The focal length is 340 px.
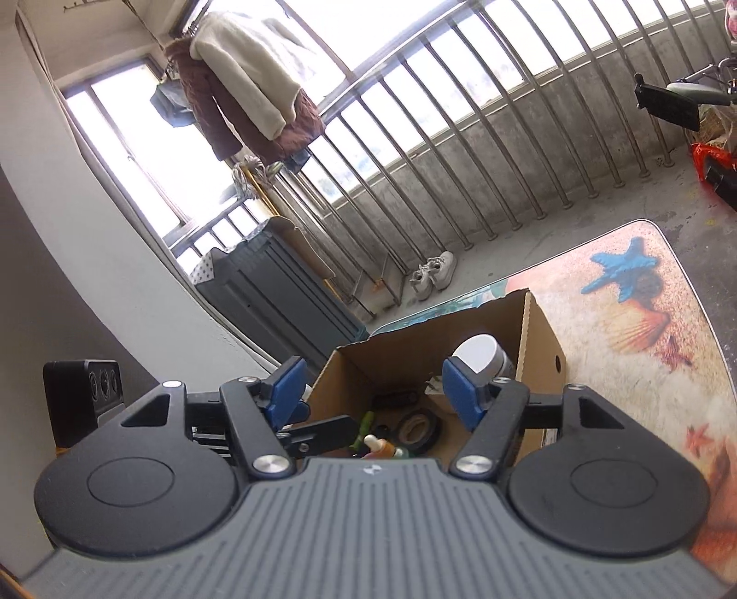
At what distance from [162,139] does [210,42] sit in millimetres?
1174

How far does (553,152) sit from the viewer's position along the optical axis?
1269mm

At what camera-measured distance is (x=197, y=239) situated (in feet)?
6.13

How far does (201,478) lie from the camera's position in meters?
0.05

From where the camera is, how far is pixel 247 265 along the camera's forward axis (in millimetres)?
1352

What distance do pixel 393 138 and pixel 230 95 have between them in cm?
84.5

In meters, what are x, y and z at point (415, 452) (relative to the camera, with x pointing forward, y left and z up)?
(0.402, -0.052, -0.207)

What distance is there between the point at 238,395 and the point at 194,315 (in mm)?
1172

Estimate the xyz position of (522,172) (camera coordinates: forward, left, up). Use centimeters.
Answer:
(141.0, -67.4, 53.0)

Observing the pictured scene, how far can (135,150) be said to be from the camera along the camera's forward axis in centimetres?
174.9

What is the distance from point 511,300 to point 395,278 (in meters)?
1.66

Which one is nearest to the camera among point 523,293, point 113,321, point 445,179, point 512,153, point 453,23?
point 523,293

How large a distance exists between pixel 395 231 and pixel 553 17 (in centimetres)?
148.3

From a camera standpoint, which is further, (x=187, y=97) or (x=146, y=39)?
(x=146, y=39)

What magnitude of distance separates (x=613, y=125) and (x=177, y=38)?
110.33 inches

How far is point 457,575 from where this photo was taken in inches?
1.28

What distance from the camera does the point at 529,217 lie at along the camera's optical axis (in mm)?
1544

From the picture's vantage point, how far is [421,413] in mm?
439

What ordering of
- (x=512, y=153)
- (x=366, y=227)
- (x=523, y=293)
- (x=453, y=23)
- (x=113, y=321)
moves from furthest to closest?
(x=366, y=227), (x=512, y=153), (x=453, y=23), (x=113, y=321), (x=523, y=293)

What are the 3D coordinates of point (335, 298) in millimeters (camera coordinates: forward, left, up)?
(1640, 183, -44)

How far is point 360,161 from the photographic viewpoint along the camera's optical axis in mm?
1854

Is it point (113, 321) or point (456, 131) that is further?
point (456, 131)

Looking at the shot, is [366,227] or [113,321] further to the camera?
[366,227]
